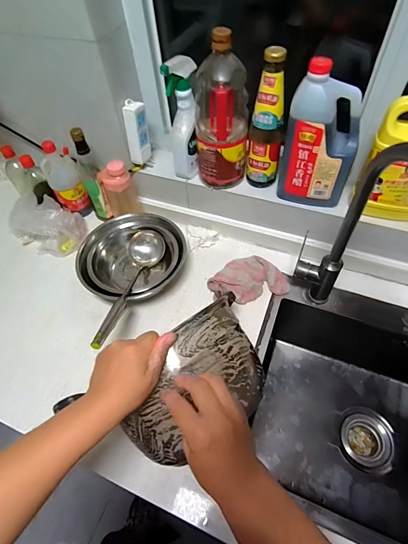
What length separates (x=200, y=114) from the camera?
62.5cm

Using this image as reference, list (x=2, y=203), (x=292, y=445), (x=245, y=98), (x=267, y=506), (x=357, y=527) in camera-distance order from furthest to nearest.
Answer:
(x=2, y=203) > (x=292, y=445) > (x=245, y=98) > (x=357, y=527) > (x=267, y=506)

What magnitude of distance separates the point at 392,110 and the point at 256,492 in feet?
1.91

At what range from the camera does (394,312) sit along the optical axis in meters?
0.67

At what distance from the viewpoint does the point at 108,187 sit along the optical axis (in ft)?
2.33

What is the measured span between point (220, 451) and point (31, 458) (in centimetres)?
17.7

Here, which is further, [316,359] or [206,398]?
[316,359]

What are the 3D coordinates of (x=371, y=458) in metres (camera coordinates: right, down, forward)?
(0.380, 0.422, 0.692)

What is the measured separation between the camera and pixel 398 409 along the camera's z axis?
82.8 centimetres

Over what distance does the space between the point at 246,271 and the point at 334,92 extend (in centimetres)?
37.7

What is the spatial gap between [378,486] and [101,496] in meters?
0.93

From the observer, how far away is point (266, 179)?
69.5cm

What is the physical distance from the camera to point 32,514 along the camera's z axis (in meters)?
0.29

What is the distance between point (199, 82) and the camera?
57.1cm

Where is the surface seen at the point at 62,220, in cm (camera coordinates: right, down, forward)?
(-34.9, -12.7, 75.0)

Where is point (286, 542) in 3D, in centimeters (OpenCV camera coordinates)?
(7.3, 24.0, 27.2)

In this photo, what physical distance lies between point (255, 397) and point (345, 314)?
375 millimetres

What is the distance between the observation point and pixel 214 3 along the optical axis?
59.77 inches

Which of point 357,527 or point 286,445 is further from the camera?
point 286,445

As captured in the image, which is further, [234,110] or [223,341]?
[234,110]

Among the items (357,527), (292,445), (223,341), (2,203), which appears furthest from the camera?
(2,203)

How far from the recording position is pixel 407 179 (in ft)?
1.83

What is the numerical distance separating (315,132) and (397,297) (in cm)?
42.5
